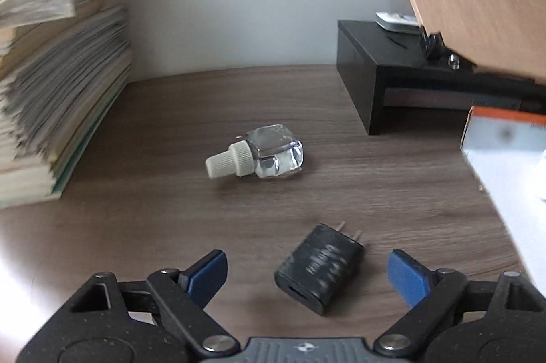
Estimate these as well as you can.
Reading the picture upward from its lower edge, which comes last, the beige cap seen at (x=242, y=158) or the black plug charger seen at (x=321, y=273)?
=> the beige cap
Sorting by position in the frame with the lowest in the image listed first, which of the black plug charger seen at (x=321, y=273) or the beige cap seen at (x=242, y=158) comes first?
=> the black plug charger
